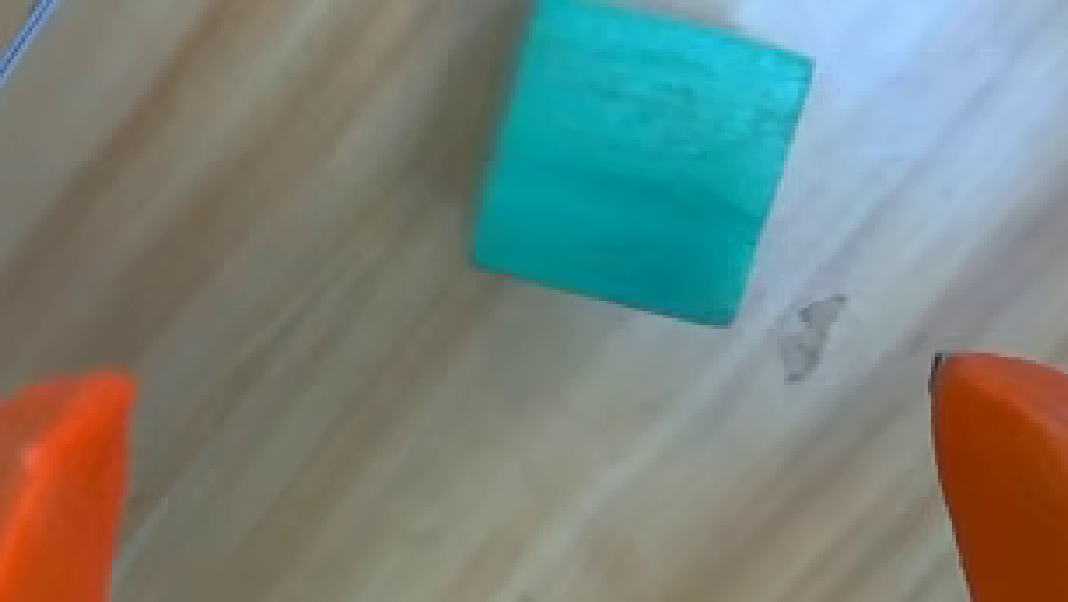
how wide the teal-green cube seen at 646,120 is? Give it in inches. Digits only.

1.5

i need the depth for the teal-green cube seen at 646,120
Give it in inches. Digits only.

7.6

